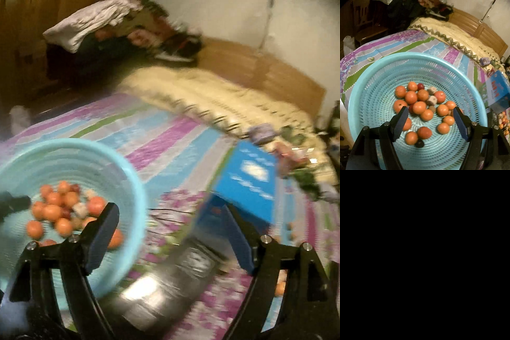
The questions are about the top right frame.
Q1. Is the round turquoise basket at (370, 73) farther from the camera than point (437, 74), or is it the other way around?
(1) the round turquoise basket at (370, 73) (2) point (437, 74)
A1. 2

Q2. What's the distance from my viewpoint to point (482, 93)?
(1) 3.9 cm (2) 15.8 cm (3) 7.9 cm (4) 31.7 cm
A2. 4

Q3. From the camera, how far is point (472, 32)?
(1) 117.1 cm (2) 218.1 cm
A3. 1

Q4. Relative to point (475, 116), how far back does point (484, 92) sit?
(1) 16.6 cm (2) 10.6 cm
A4. 2

Q5. Distance between the round turquoise basket at (370, 73) and point (437, 74) please
(1) 13.8 cm (2) 22.3 cm
A5. 2

